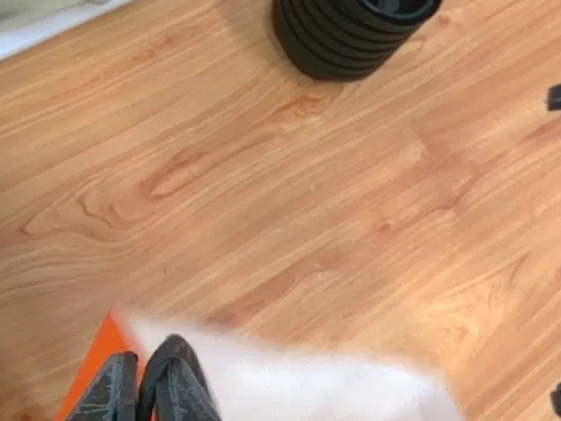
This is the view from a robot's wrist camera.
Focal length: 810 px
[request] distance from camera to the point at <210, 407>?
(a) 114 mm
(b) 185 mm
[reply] a
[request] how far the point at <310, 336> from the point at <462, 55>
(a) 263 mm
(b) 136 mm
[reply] a
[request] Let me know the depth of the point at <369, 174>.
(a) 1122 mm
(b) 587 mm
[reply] b
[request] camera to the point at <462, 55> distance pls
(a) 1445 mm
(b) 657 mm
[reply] b
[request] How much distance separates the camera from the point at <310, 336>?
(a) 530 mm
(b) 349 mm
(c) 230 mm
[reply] a
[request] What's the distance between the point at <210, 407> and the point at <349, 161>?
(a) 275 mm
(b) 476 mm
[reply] b
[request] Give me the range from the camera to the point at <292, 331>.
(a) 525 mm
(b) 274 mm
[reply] a
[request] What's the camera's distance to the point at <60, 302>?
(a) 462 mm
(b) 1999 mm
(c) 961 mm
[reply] a
